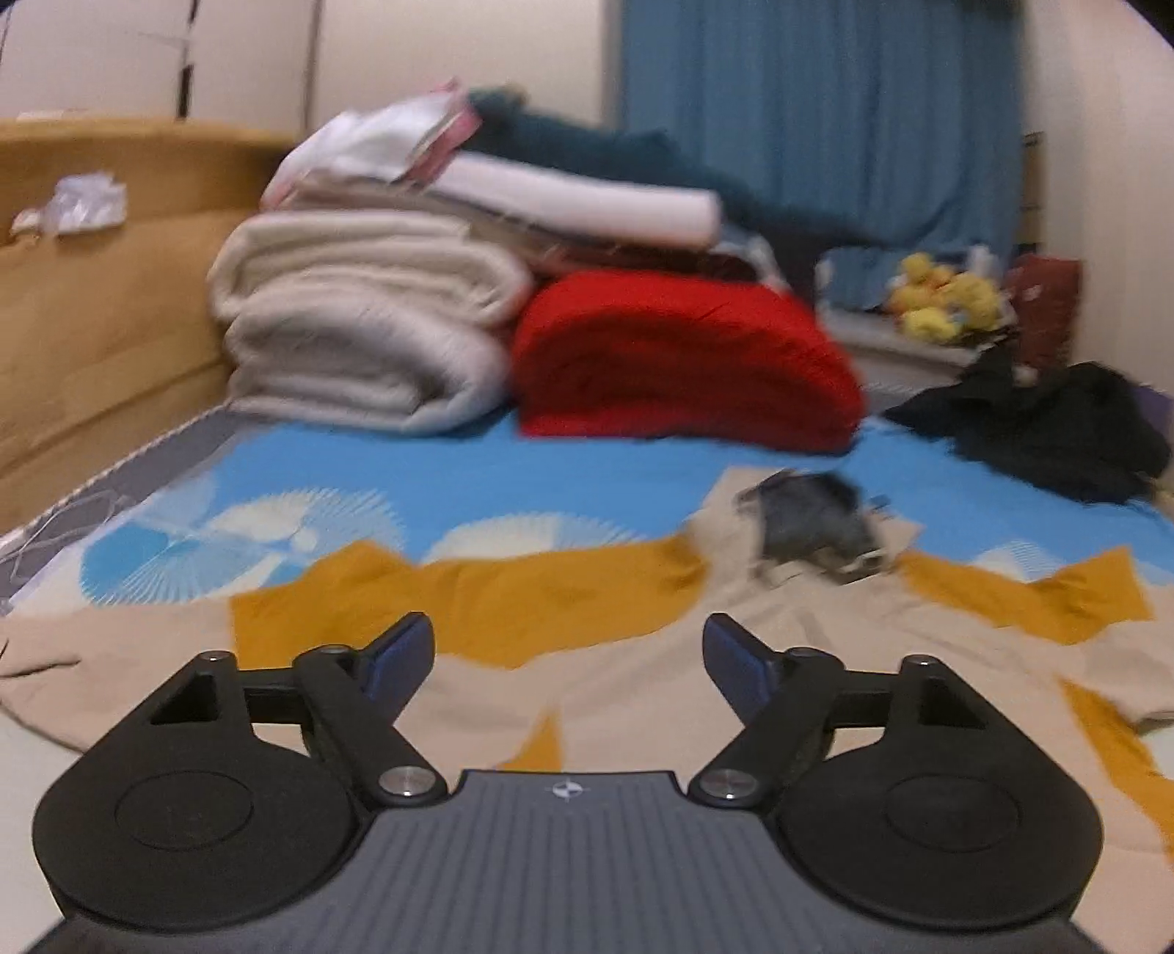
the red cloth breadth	243 mm
